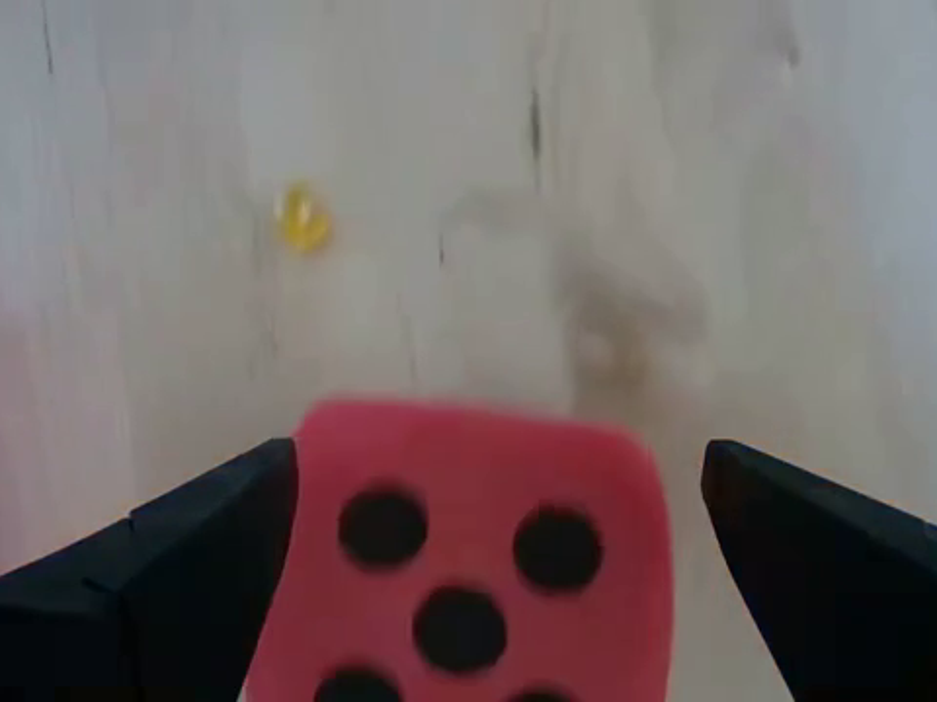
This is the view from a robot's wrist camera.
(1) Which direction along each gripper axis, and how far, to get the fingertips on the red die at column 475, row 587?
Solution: right 0.3 cm, down 8.5 cm, forward 7.0 cm
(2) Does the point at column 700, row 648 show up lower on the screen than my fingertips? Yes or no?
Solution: yes
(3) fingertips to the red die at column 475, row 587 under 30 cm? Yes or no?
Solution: yes
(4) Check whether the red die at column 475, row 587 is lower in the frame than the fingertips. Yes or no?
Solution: yes
